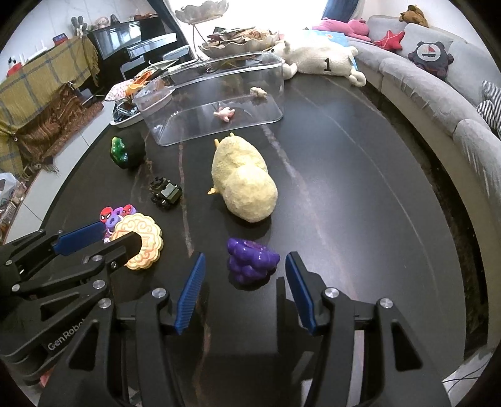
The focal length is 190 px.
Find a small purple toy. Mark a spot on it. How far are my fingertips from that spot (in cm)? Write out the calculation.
Where the fingertips would meet: pixel (246, 257), depth ≈ 12.9 cm
Small purple toy: pixel (251, 260), depth ≈ 12.5 cm
Ahead = object depth - fingertip depth = 12.5 - 12.9 = -0.4 cm
Right of the fingertips ≈ 0.3 cm
Down from the fingertips ≈ 0.1 cm
Total distance = √(ahead² + right² + down²) = √((-0.4)² + 0.3² + 0.1²) = 0.5 cm
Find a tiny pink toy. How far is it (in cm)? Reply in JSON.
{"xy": [225, 113], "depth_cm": 25.9}
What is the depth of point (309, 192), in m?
0.19
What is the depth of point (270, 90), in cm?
23.4
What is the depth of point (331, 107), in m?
0.29
